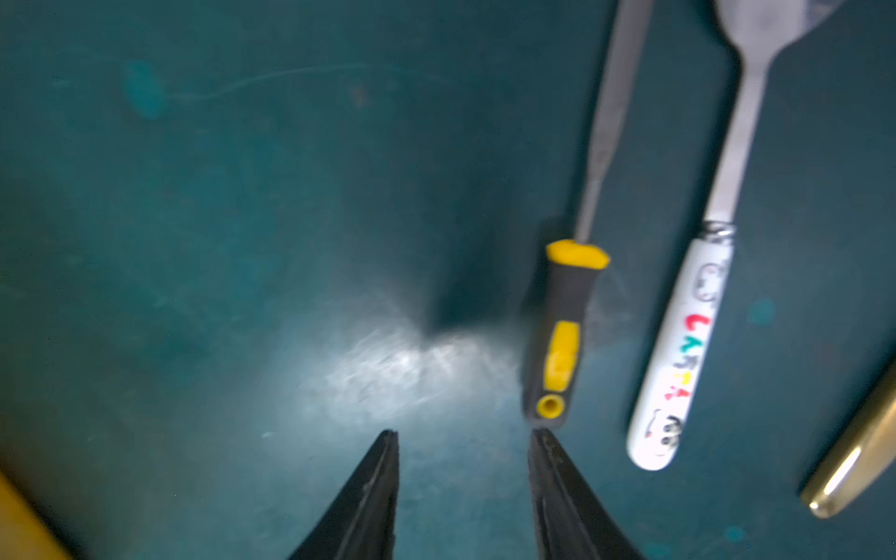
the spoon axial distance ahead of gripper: 45 mm
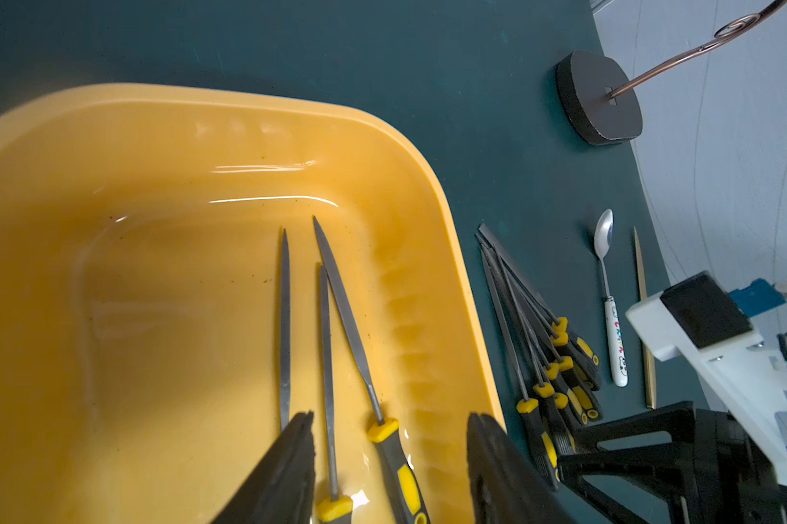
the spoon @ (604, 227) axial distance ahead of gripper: 276 mm
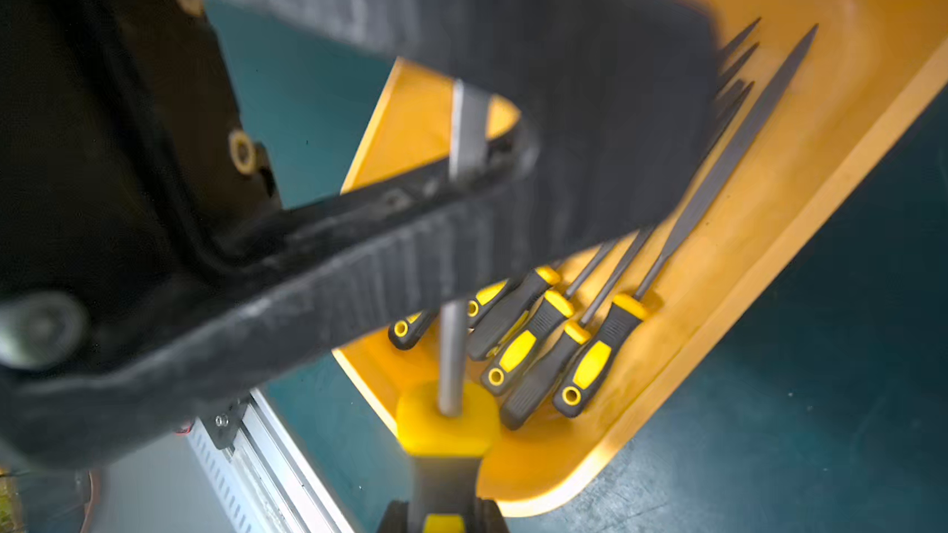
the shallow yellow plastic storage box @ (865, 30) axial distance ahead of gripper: 106 mm
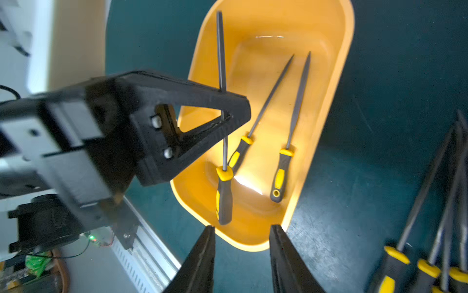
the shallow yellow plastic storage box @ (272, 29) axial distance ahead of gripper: 207 mm
